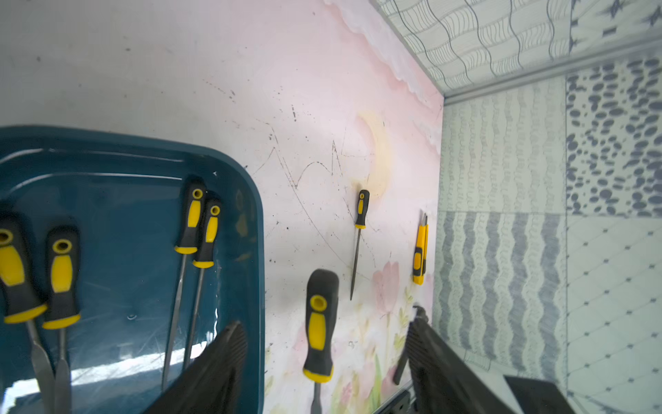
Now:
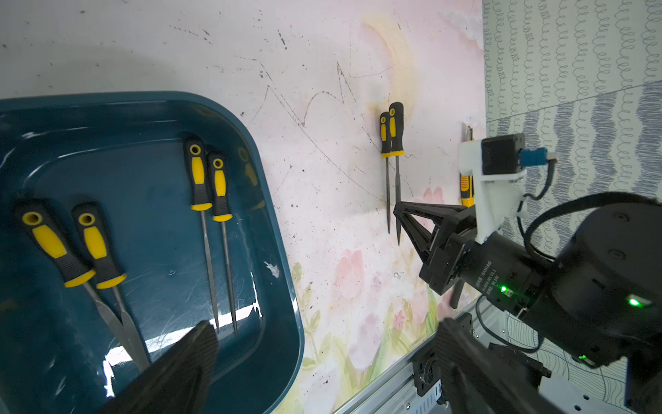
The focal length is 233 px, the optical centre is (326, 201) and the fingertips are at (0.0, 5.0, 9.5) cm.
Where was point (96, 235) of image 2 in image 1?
[66, 266]
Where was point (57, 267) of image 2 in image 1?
[4, 296]
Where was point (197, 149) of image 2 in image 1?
[199, 193]
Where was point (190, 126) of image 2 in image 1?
[197, 170]
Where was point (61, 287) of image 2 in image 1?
[0, 323]
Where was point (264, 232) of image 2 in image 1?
[241, 284]
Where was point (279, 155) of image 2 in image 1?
[270, 210]
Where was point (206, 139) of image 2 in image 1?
[209, 185]
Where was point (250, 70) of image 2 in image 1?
[261, 131]
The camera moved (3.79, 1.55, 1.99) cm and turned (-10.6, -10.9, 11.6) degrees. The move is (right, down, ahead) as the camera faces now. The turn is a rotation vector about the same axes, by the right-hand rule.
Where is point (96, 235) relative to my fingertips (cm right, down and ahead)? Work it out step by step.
Match in image 1: (66, 266)
Lens distortion: small
Corrected for the turn = (66, 266) rotated by (10.6, 10.9, -11.6) degrees = (167, 252)
Parallax in x = 167 - 96 = 71 px
Pixels from centre = 167 - 326 = -159 px
Depth = (focal length × move right - pixels from centre × move ahead) / parallax = (233 × 3.79 - (-159) × 1.99) / 71 = (883.07 - (-316.41)) / 71 = 1199.48 / 71 = 16.9 cm
Right of the camera ≈ -16.7 cm
Down from the camera ≈ 2.3 cm
Offset = (right, down, depth) - fingertips = (-16.7, 2.3, 16.9) - (0.0, 5.0, 9.5) = (-16.7, -2.7, 7.4) cm
Would closing now pinch that exact spot? no
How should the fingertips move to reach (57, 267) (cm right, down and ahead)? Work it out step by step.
Match in image 1: (4, 296)
Lens distortion: small
Corrected for the turn = (4, 296) rotated by (10.6, 10.9, -11.6) degrees = (136, 279)
Parallax in x = 136 - 57 = 79 px
Pixels from centre = 136 - 326 = -190 px
Depth = (focal length × move right - pixels from centre × move ahead) / parallax = (233 × 3.79 - (-190) × 1.99) / 79 = (883.07 - (-378.1)) / 79 = 1261.17 / 79 = 16.0 cm
Right of the camera ≈ -18.5 cm
Down from the camera ≈ 4.2 cm
Offset = (right, down, depth) - fingertips = (-18.5, 4.2, 16.0) - (0.0, 5.0, 9.5) = (-18.5, -0.8, 6.5) cm
Would closing now pinch that exact spot? no
